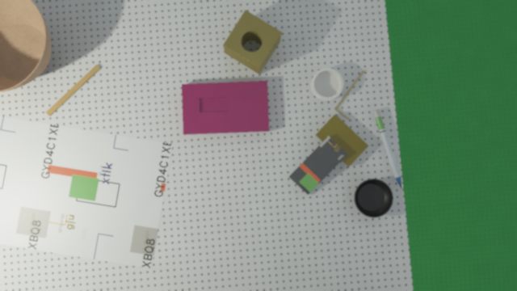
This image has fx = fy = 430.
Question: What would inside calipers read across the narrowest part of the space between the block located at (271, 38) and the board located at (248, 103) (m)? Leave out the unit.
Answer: 0.014

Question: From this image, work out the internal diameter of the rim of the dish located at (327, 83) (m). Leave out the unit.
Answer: 0.045

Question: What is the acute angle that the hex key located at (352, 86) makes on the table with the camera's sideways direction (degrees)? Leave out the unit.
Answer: 53

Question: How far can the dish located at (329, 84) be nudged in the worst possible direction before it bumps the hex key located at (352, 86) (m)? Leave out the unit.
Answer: 0.010

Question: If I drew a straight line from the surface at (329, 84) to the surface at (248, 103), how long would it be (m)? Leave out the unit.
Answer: 0.140

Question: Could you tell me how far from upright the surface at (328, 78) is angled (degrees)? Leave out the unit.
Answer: 89

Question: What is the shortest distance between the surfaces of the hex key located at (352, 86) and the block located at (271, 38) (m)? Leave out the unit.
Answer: 0.138

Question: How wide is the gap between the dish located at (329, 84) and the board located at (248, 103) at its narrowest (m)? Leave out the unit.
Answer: 0.073

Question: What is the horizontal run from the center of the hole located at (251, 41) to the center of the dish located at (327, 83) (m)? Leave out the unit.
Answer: 0.139

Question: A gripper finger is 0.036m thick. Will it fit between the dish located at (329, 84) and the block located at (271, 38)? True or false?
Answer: True

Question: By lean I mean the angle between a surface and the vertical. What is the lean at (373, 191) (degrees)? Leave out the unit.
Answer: 90

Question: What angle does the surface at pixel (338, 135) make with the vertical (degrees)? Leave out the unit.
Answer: 90

